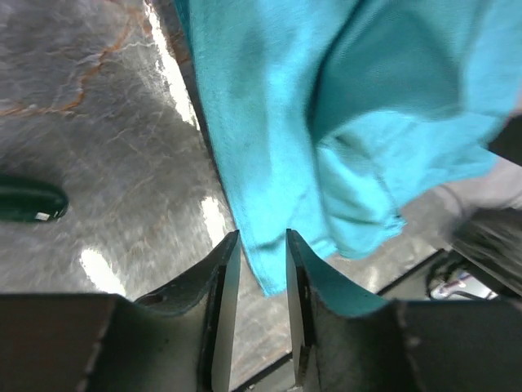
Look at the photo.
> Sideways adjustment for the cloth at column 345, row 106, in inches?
1.4in right
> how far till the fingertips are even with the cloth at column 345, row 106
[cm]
3.8cm
